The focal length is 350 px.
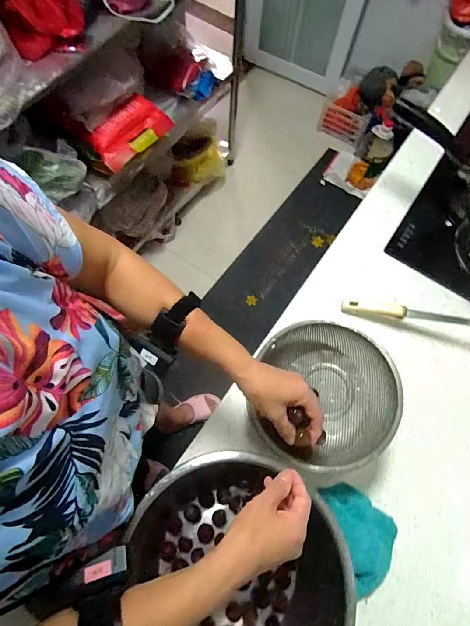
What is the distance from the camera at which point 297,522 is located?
0.36 meters

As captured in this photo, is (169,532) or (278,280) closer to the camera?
(169,532)

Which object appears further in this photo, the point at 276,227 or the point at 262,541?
the point at 276,227

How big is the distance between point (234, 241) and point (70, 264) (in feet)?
5.21

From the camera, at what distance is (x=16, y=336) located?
0.868 feet

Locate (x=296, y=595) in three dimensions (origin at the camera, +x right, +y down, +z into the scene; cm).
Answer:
(8.8, 40.6, 49.9)

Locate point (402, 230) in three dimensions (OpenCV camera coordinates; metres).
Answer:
(0.380, -0.187, 0.788)

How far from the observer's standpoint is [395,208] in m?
0.80

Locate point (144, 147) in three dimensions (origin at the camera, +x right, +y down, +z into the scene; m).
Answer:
(-0.295, -0.539, 1.130)

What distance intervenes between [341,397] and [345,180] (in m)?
1.67

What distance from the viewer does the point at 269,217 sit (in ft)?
6.26

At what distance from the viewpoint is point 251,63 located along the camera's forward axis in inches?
90.21

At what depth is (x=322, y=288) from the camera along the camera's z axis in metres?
0.75

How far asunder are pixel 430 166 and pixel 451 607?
2.844 ft

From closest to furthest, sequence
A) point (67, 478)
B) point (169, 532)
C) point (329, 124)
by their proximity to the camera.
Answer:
1. point (67, 478)
2. point (169, 532)
3. point (329, 124)

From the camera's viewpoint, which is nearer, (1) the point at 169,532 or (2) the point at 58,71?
(1) the point at 169,532

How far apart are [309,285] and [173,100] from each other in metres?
1.01

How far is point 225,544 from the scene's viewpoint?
34.4cm

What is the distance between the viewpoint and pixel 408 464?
1.953 feet

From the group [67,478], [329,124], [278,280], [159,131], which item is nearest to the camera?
[67,478]

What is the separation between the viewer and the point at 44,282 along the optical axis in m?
0.31

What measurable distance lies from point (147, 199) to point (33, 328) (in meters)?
1.30

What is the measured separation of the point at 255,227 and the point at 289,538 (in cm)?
169.3
